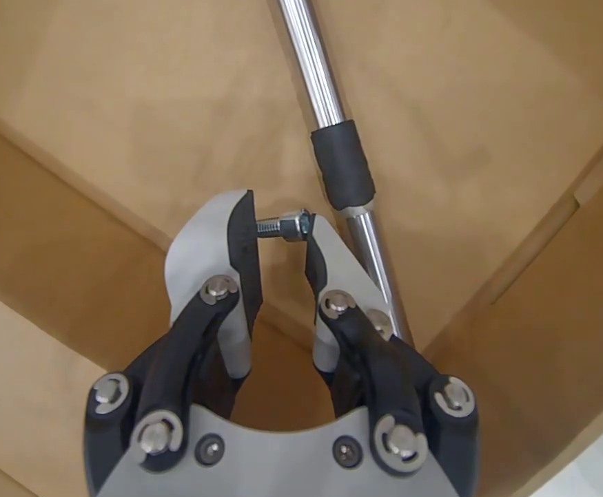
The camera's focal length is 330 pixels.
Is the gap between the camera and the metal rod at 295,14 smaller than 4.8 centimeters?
No.

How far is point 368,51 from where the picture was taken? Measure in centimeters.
13.1 centimeters.

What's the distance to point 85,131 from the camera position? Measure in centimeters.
14.0 centimeters.

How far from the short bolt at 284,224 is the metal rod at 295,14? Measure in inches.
3.1 inches.

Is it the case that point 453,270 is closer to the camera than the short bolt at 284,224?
No.

